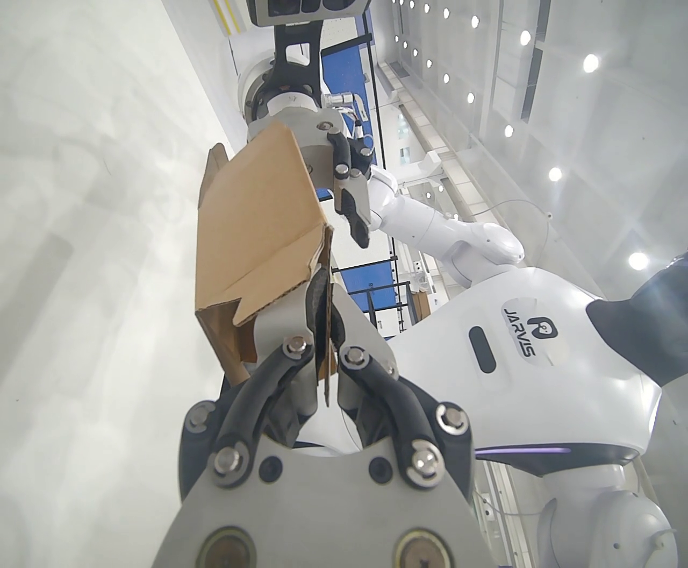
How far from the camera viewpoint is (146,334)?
29.1 centimetres

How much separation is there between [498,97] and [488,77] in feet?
1.216

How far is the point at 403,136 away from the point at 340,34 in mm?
4444

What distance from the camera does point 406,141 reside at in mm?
5978

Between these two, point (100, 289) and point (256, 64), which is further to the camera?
point (100, 289)

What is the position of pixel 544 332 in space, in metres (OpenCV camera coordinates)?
(0.275, 0.056, 0.318)

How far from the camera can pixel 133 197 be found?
11.89 inches

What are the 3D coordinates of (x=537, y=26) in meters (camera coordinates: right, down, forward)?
(2.817, -3.535, 3.045)

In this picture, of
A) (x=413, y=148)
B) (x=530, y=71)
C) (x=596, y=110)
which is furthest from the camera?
(x=413, y=148)

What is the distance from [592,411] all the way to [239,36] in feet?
10.544

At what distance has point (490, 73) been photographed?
401.6 centimetres

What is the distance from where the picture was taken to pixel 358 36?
211.1 centimetres

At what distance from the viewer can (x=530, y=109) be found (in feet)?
12.234

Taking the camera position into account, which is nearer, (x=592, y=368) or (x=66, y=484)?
(x=66, y=484)

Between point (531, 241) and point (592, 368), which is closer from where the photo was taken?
point (592, 368)

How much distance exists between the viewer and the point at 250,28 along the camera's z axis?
2.109m

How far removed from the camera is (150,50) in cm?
35.3

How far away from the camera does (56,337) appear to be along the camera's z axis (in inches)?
7.88

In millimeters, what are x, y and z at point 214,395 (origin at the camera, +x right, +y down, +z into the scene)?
(-177, 165, 392)

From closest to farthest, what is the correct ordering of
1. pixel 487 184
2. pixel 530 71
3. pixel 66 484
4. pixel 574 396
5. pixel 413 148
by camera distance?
pixel 66 484 < pixel 574 396 < pixel 530 71 < pixel 487 184 < pixel 413 148

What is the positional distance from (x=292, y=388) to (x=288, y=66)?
23.7 cm

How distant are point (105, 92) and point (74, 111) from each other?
0.198ft

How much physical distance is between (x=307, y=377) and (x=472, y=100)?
637.4 centimetres
